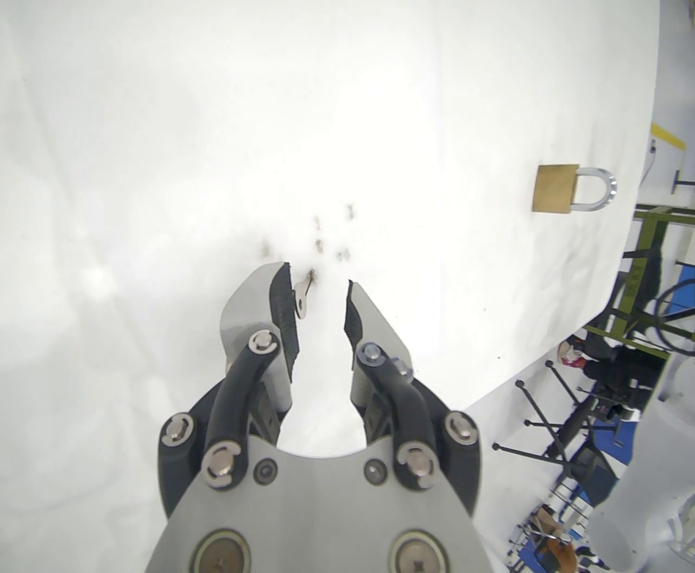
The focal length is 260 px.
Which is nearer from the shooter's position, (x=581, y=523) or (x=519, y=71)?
(x=519, y=71)

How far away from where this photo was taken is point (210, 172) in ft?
0.386

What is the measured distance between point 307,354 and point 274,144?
0.127 metres

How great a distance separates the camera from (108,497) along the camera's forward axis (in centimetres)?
14.4

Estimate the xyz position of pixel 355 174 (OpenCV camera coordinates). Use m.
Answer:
(0.016, -0.067, 0.152)

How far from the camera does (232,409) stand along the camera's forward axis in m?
0.069

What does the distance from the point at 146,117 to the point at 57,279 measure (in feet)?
0.255

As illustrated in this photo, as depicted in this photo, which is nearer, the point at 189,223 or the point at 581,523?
the point at 189,223

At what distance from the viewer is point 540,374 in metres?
2.081

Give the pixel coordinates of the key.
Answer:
[301,301]

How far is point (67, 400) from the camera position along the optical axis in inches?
4.65

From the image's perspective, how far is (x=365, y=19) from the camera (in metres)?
0.127

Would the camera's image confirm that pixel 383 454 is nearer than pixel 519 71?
Yes

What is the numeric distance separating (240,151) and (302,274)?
0.233 feet

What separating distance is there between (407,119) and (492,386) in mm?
337

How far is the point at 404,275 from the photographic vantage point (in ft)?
0.644

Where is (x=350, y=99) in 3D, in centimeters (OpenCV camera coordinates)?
(1.2, -10.3, 13.7)

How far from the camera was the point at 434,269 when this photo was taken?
21.0cm
